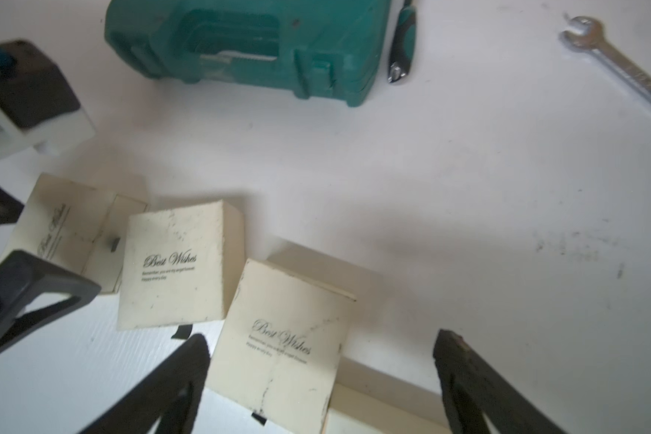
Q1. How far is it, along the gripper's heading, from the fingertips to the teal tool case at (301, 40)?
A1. about 154 mm

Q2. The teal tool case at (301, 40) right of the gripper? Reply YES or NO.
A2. NO

